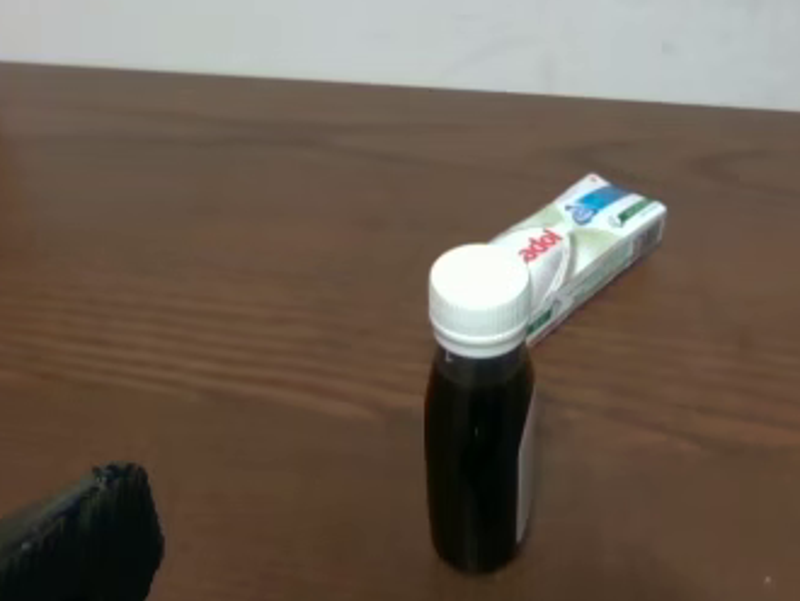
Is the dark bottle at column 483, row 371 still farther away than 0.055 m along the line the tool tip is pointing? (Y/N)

Y

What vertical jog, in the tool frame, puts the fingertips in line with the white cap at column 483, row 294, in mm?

down by 47 mm

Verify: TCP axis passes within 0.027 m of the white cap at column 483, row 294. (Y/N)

N

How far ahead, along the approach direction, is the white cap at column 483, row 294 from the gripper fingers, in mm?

~124 mm

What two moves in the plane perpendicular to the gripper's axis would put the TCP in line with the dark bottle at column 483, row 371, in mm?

left by 8 mm, down by 71 mm

